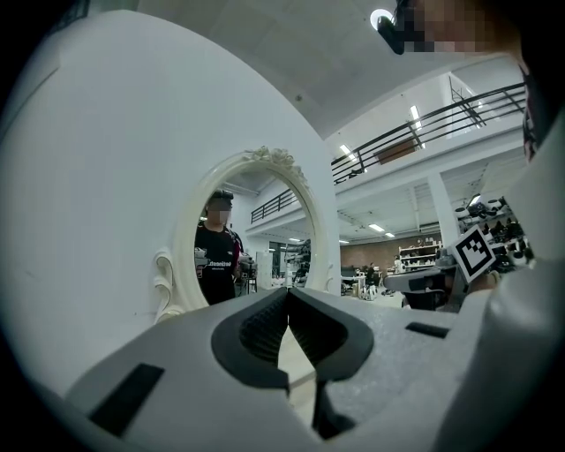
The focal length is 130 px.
Depth reading at the point at 281,142, in inches?
=> Around 22.0 inches.
Next, the distance between the point at 290,110 and the point at 281,142. Give it in inches.
=> Straight line: 16.4 inches.
Okay, how far behind the point at 217,173 does the point at 385,255 sit, in inches?
=> The point at 385,255 is 185.3 inches farther back.
How far into the scene is the point at 192,244, counting from the camera, in inches?
=> 10.9 inches or so.
In this picture, how far from the camera is the point at 311,299, in inches?
=> Close to 3.4 inches.
